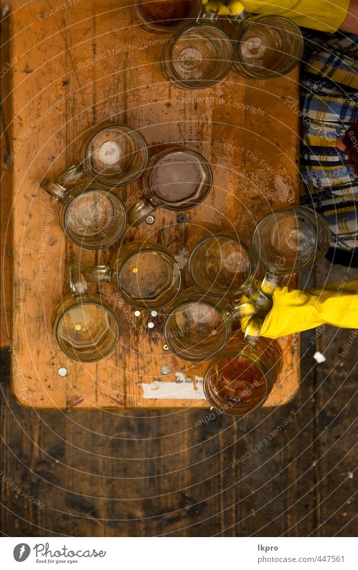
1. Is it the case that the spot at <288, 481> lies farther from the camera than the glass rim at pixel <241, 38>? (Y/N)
Y
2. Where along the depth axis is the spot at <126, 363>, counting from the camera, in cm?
about 121.4 cm
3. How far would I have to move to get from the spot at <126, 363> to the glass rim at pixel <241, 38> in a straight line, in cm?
about 50.5 cm
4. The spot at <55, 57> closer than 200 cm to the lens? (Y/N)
Y
